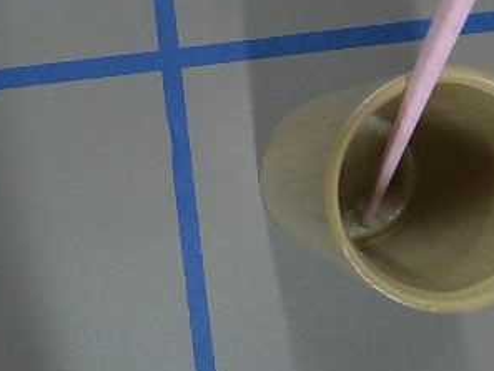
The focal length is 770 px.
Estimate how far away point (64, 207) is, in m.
0.380
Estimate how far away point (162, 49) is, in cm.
38.0
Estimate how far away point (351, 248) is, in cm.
25.4
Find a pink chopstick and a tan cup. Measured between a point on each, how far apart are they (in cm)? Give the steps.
Pink chopstick: pixel (434, 44), depth ≈ 22.7 cm
Tan cup: pixel (471, 243), depth ≈ 29.3 cm
Gap across the image ≈ 7.8 cm
Depth gap = 29.3 - 22.7 = 6.6 cm
Total distance = √(gap across the image² + depth gap²) = √(7.8² + 6.6²) = 10.2 cm
